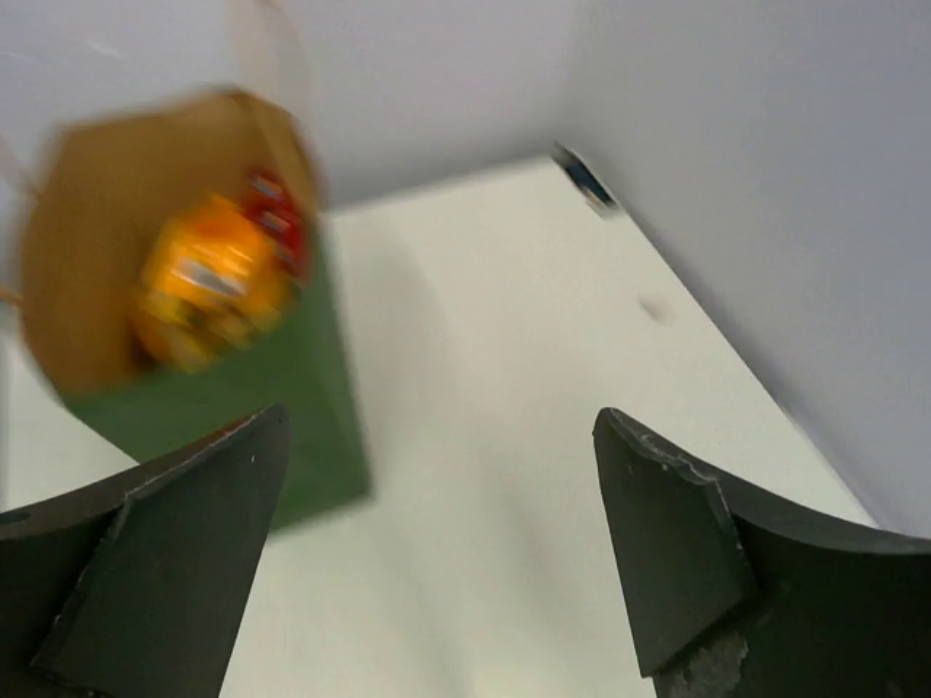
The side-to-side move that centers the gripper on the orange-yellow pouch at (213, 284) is 15 cm to the left.
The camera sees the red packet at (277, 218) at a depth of 39 cm.
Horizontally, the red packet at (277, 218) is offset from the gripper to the left.
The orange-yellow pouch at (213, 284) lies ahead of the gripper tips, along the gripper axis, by 17 cm.
